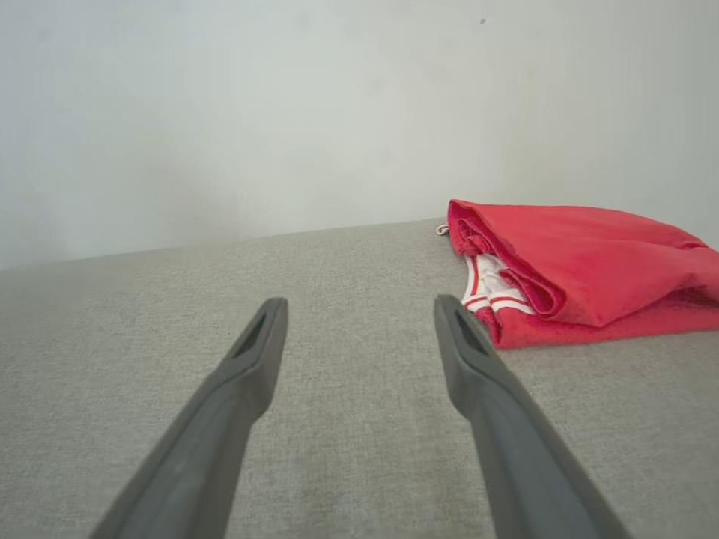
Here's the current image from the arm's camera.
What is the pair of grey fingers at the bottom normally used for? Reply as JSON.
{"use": "gripping objects"}
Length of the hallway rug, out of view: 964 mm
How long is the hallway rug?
The hallway rug is 964 mm long.
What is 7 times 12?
It's 84
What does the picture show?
Two dark gripper fingers reach over a grey fabric-like surface with a folded red cloth item on the right and a pale wall behind.
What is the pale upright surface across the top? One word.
Wall
From this vantage point, how far off is the folded garment near x=591, y=261, in cm?
24.2 cm.
